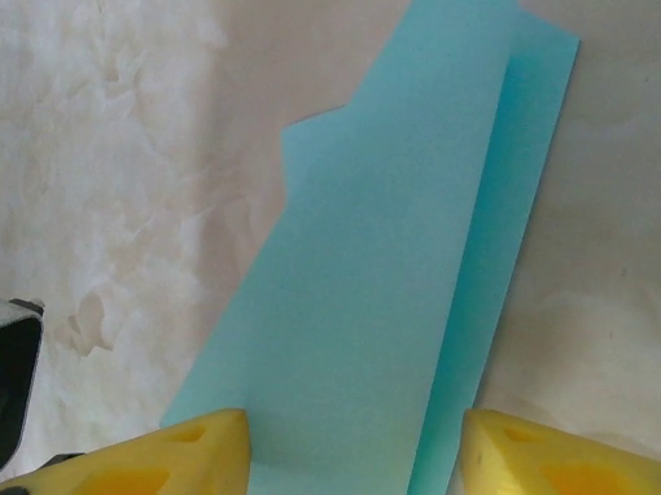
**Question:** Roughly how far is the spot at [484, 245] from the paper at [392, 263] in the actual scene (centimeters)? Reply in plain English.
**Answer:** Just about 2.2cm.

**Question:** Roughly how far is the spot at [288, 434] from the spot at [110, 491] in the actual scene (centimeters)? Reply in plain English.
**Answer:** Just about 3.4cm.

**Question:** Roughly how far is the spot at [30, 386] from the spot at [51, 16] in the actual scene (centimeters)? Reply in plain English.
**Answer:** Just about 19.3cm.

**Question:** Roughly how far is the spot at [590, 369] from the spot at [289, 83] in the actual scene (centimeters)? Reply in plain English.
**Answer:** Just about 10.0cm.

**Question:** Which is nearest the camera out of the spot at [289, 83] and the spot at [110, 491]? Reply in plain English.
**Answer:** The spot at [110, 491] is nearer the lens.

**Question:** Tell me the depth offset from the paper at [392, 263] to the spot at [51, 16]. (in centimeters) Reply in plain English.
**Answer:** Around 15.3cm, I think.

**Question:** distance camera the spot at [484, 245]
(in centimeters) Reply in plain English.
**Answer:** That's 9.9cm.

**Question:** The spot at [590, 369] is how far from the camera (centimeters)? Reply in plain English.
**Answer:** About 8.9cm.

